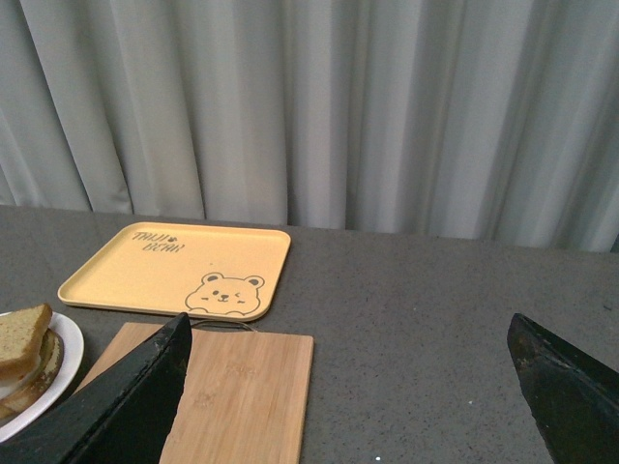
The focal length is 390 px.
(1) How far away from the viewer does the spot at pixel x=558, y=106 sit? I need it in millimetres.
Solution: 583 mm.
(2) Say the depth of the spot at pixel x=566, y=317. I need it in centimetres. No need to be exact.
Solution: 51 cm.
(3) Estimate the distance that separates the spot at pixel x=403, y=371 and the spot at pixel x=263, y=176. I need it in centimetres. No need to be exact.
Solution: 41 cm.
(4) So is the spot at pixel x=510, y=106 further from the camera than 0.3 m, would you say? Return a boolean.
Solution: True
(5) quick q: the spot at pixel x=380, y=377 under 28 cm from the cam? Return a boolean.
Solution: False
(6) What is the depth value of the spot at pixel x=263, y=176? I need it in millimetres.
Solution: 681 mm.
